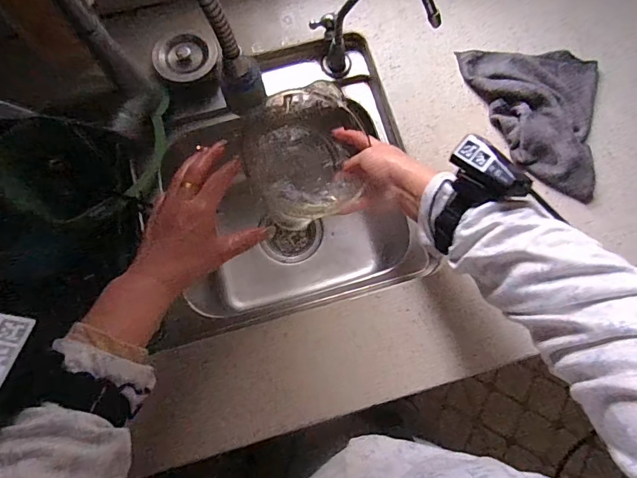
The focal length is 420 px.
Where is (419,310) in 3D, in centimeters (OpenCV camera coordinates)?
(11.8, 8.3, 48.4)

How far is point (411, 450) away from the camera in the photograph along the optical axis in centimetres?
39.5

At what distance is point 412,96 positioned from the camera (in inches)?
21.59

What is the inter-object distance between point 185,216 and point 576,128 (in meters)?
0.491

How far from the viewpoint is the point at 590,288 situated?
27.6cm

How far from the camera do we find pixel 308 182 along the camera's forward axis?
0.526 m

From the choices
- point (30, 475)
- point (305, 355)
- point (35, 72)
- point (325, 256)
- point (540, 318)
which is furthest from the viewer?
point (325, 256)

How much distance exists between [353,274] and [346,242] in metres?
0.062

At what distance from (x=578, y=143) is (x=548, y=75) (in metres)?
0.103

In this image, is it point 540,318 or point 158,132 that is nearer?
point 540,318

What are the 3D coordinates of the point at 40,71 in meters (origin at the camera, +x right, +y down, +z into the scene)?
(-0.359, -0.218, 0.541)

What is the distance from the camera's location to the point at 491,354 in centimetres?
45.7

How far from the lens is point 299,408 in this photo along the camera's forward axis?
1.525 ft

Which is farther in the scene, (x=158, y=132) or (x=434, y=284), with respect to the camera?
(x=158, y=132)

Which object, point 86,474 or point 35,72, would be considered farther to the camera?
point 35,72

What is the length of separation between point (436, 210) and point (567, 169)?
0.789ft

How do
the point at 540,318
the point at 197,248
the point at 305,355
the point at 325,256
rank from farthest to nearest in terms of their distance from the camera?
the point at 325,256 > the point at 305,355 > the point at 197,248 > the point at 540,318

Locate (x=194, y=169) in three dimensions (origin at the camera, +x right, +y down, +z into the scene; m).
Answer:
(-0.121, -0.068, 0.409)

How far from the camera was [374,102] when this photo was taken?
58.2 cm

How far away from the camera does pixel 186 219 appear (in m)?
0.375

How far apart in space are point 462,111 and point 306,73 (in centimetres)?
22.4

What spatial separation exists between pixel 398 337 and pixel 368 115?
0.309 metres

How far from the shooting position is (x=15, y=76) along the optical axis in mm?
525
